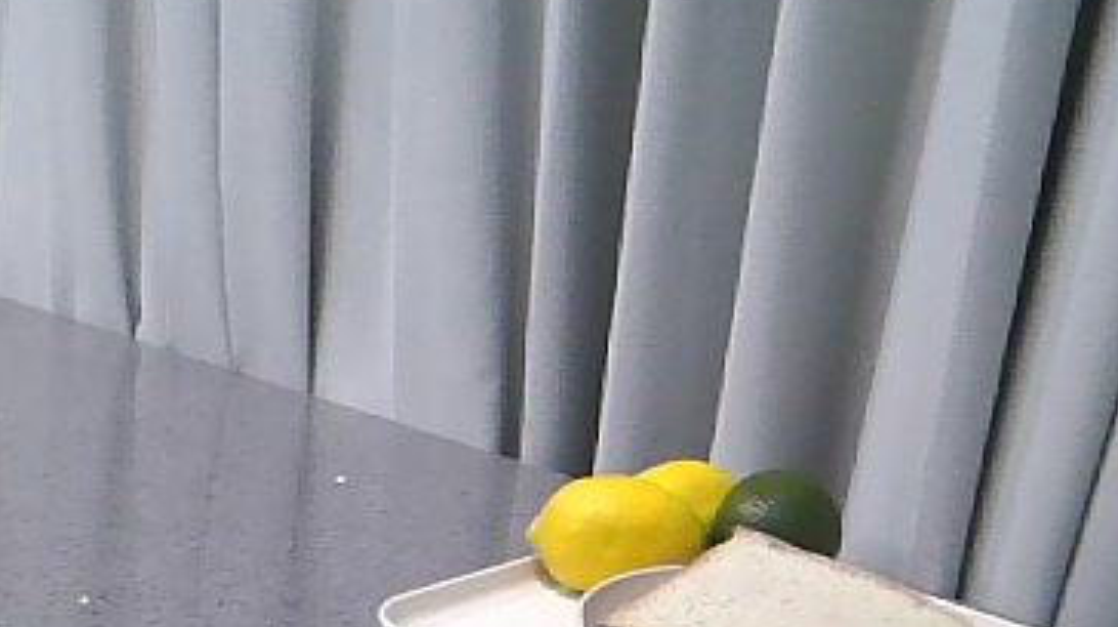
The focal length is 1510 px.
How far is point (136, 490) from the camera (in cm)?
89.1
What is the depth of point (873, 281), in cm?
88.3
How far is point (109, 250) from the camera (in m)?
1.323
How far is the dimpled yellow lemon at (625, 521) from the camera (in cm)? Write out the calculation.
Physical size ≈ 8.0 cm
Opposite edges: (534, 546), (685, 505)
Size in the image = √((685 - 534)² + (546 - 505)²) = 156 px
Distance = focal length · physical size / size in the image = 1510 · 8.0 / 156 = 77.4 cm
